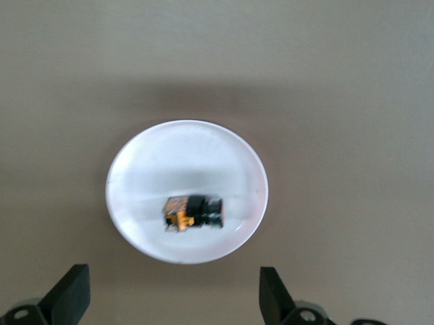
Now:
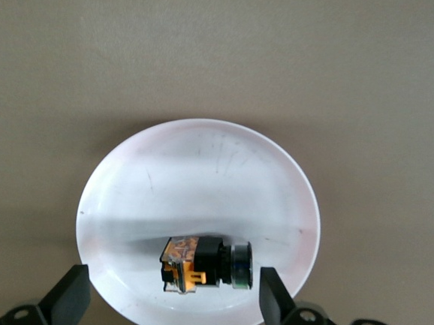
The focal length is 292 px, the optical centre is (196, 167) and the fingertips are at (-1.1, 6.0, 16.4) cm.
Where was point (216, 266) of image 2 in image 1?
[199, 214]
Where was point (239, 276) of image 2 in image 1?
[215, 220]
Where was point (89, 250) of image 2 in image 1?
[116, 206]
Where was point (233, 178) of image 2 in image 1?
[211, 156]
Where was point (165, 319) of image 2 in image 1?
[167, 250]
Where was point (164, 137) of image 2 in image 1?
[164, 131]
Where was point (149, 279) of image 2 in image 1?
[156, 224]
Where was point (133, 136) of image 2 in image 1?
[142, 131]
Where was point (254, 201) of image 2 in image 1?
[225, 170]
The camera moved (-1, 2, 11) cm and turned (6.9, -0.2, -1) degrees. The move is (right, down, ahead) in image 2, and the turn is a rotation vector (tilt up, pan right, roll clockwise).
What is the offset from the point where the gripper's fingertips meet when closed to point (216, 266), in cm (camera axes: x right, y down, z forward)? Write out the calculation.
Same point in image 1: (199, 214)
Lens distortion: small, but the shift is too small to rely on once the turn is undone
Depth by eye: about 20.9 cm
Right of the camera = (x - centre x) * depth / focal length = (216 - 196) * 20.9 / 292 = 1.4 cm
Down from the camera = (y - centre y) * depth / focal length = (266 - 167) * 20.9 / 292 = 7.1 cm
From the fingertips = (right, down, depth) - fingertips = (1.4, 7.1, 20.9) - (-1.1, 6.0, 16.4) = (2.5, 1.1, 4.5) cm
Between the fingers? no
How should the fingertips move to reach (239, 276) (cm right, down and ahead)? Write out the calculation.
Same point in image 1: (215, 220)
Lens distortion: small
Without the rotation = (215, 220) rotated by (-6.9, 0.2, 1) degrees = (215, 258)
Shift in x = 215 - 239 = -24 px
Pixels from centre = 215 - 196 = 19 px
Depth = (focal length * move right - pixels from centre * move ahead) / shift = (292 * (-1) - 19 * 11) / (-24) = (-292 - 209) / (-24) = -501 / (-24) = 20.9 cm
Right of the camera = (x - centre x) * depth / focal length = (239 - 196) * 20.9 / 292 = 3.1 cm
Down from the camera = (y - centre y) * depth / focal length = (276 - 167) * 20.9 / 292 = 7.8 cm
From the fingertips = (right, down, depth) - fingertips = (3.1, 7.8, 20.9) - (-1.1, 6.0, 16.4) = (4.2, 1.8, 4.5) cm
Between the fingers? no
